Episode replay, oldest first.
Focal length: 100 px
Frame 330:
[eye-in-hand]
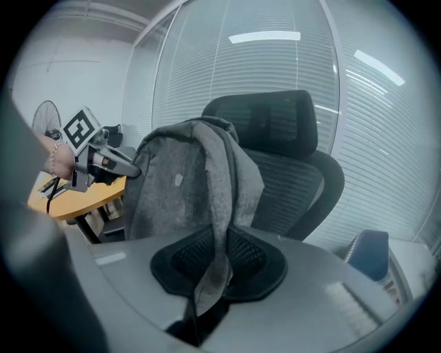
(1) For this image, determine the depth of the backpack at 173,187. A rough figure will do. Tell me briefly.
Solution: Roughly 16 cm from the viewpoint.
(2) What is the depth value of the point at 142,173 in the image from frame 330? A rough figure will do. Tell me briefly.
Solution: 22 cm or so.
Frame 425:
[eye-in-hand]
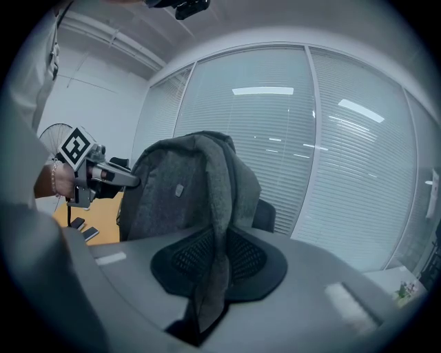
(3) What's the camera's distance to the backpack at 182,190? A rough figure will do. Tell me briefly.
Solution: Approximately 15 cm.
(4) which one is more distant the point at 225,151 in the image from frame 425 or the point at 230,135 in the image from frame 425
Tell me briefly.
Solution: Farther: the point at 230,135 in the image from frame 425
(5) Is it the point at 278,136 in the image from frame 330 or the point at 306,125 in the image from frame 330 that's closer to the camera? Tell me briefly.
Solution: The point at 306,125 in the image from frame 330 is nearer the lens.
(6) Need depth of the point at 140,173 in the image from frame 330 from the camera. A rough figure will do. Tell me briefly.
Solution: It's 22 cm away.
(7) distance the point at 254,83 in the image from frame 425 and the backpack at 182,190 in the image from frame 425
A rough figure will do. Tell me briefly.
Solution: I'd say 83 cm.
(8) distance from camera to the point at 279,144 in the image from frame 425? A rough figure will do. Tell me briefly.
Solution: Maybe 52 cm.
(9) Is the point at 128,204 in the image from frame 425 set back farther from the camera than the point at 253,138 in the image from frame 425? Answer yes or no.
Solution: no
